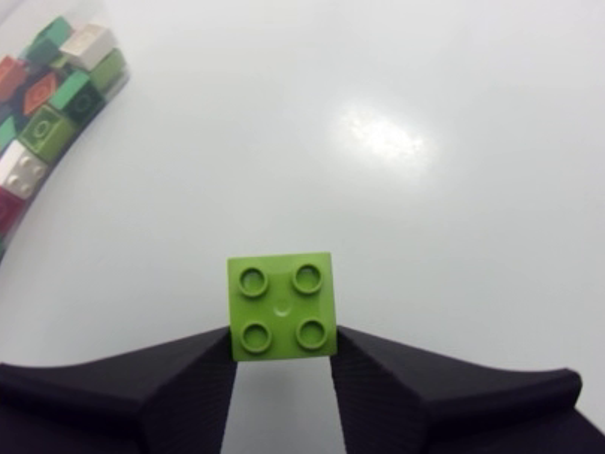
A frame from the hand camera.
(1) Give me the depth of the orange duplo brick at pixel (39, 91). Report lengths in centimetres. Number only.
Solution: 15.5
(2) Give me the depth of the green brick at pixel (278, 284). Report lengths in centimetres. Number only.
Solution: 9.7
(3) The green brick at pixel (278, 284) — how wide is it in reality in centimetres? Number only.
Solution: 3.0
